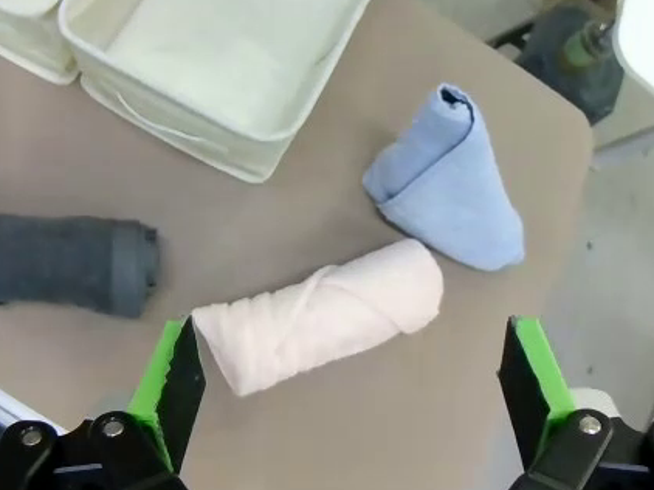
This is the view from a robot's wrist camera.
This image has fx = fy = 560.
Which side of the dark grey roll at (x=92, y=262), left or right from the camera's view, can a gripper come in from sideways with no risk of bumping the pink terry roll at (x=267, y=337)?
Options: left | right
left

To tow the dark grey roll at (x=92, y=262) toward the nearer side edge of the picture, do you pull it left?
Options: no | yes
yes

To bring the blue towel at (x=436, y=185) to the middle of the view, should the image content be dragged left or right?
Options: right | left
left

